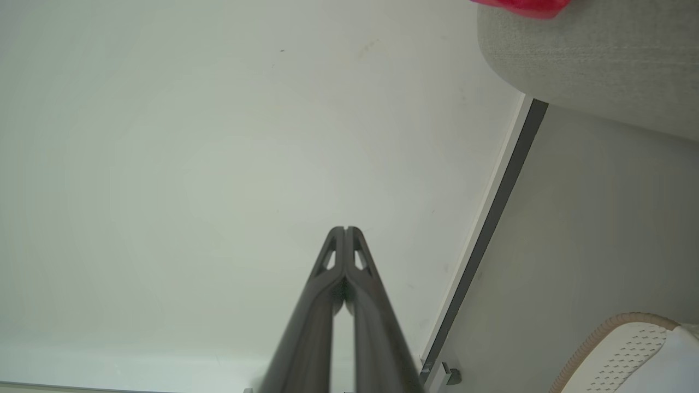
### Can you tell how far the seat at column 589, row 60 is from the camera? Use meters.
0.18 m

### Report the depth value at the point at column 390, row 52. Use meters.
0.52 m

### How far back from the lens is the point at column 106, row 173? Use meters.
0.60 m

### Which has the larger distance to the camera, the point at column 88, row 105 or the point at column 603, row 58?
the point at column 88, row 105

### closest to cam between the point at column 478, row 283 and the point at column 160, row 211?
the point at column 160, row 211

